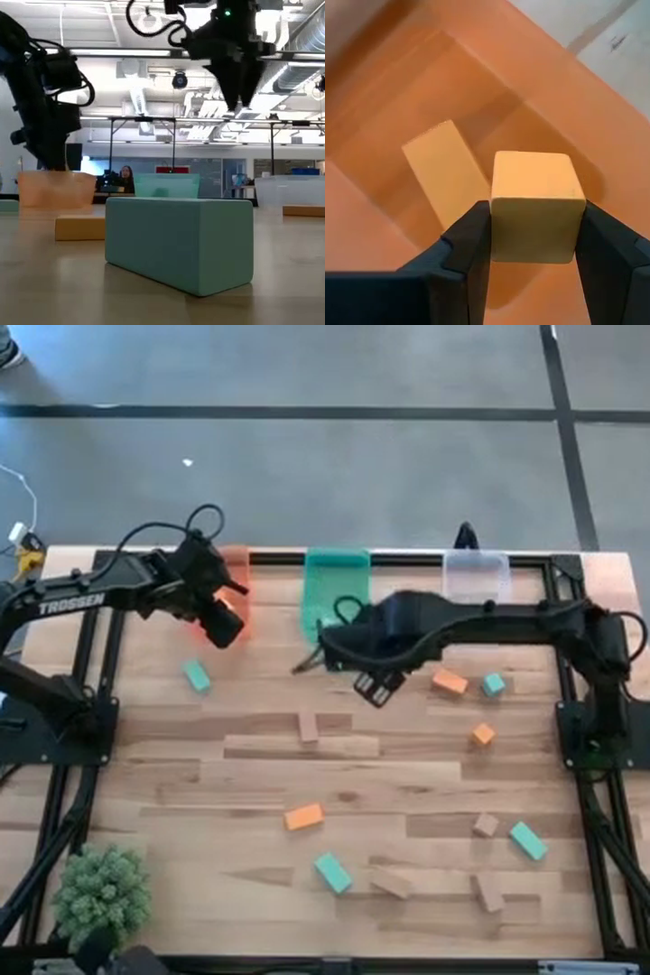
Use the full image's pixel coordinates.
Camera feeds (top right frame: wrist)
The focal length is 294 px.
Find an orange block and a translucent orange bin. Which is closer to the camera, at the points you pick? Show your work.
Orange block: at (537, 195), depth ≈ 9.0 cm
Translucent orange bin: at (646, 155), depth ≈ 17.4 cm
Comparison: 9.0 < 17.4
Closer to the camera: orange block
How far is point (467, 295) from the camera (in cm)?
6.9
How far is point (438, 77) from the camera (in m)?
0.181
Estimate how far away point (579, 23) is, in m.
0.183
